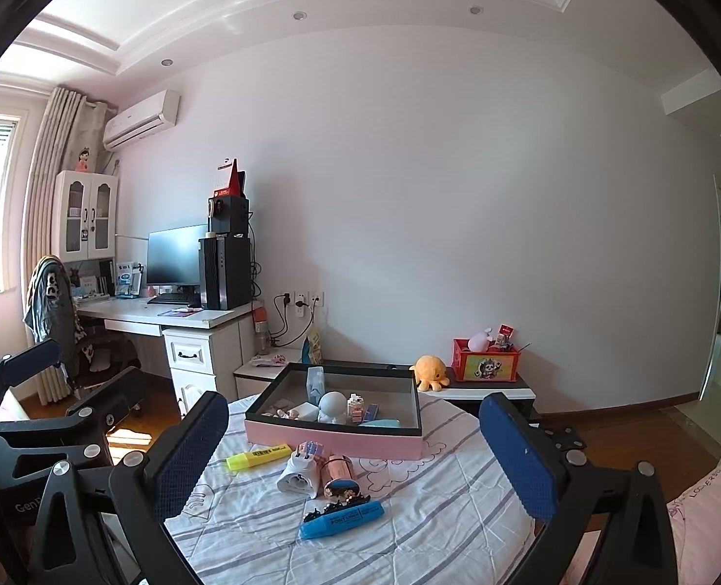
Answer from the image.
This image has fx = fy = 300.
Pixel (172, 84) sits 5.5 feet from the camera.
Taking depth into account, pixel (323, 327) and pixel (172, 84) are 7.7 feet apart.
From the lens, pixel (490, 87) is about 4.6 feet away.
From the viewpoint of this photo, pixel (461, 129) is 4.8 feet away.
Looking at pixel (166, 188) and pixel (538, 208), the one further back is pixel (166, 188).
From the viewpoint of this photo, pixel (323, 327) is 5.5 feet away.
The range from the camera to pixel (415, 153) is 5.0 feet.
